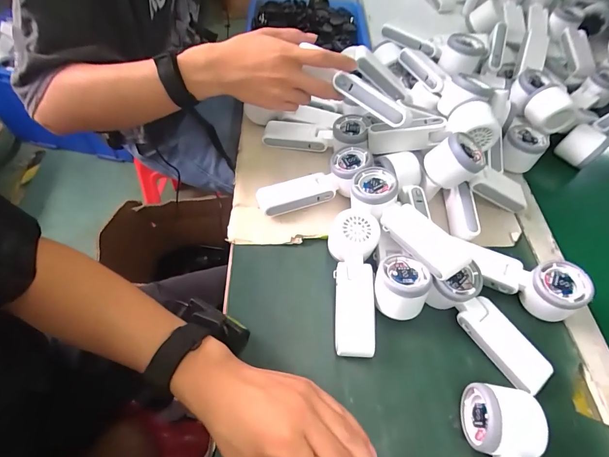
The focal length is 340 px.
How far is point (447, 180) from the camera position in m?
0.44

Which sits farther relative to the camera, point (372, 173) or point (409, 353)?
point (372, 173)

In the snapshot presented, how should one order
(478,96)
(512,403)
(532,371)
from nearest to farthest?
1. (512,403)
2. (532,371)
3. (478,96)

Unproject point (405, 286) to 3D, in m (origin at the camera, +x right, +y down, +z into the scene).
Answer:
(0.109, 0.062, 0.367)

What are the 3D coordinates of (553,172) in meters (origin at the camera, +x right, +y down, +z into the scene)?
(0.442, -0.100, 0.606)

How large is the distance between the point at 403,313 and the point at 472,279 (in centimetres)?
8.9

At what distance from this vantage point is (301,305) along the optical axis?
0.42 metres

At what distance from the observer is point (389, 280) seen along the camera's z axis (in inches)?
14.55

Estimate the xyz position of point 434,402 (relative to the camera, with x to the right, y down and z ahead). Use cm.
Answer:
(13.7, 18.3, 36.0)

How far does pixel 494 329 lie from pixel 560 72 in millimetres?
553

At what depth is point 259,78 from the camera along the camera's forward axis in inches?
16.05

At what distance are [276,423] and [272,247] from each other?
0.23 meters

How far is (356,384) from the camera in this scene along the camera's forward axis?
0.36 metres

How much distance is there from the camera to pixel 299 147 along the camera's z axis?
547 mm

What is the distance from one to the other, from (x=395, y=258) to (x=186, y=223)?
0.78 m

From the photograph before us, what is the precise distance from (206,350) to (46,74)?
0.41 m

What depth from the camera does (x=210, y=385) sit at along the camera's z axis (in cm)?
27.9

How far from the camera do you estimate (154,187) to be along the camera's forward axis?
105.8 cm

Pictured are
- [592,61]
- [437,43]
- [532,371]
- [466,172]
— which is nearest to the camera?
[532,371]

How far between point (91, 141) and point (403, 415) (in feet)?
5.51

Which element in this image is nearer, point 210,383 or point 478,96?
point 210,383

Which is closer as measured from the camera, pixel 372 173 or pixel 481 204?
pixel 372 173

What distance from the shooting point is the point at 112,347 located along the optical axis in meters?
0.32
